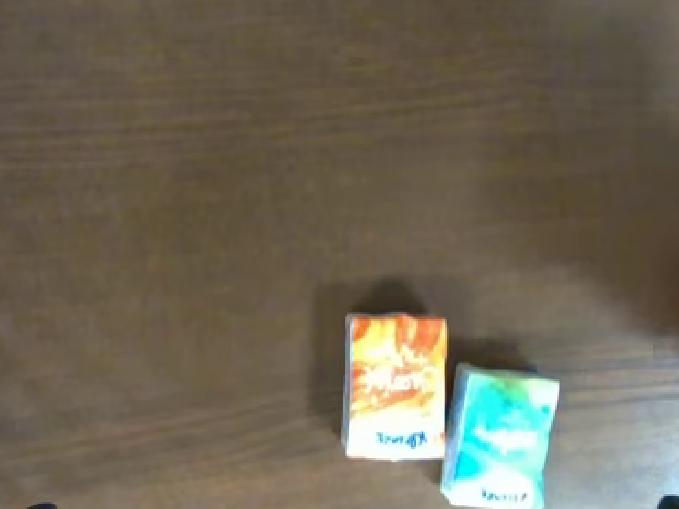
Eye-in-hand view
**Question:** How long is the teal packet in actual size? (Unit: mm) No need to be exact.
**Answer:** approximately 75 millimetres

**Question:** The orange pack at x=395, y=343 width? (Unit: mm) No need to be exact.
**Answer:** approximately 51 millimetres

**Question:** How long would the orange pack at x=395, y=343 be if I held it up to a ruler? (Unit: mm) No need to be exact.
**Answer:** approximately 76 millimetres

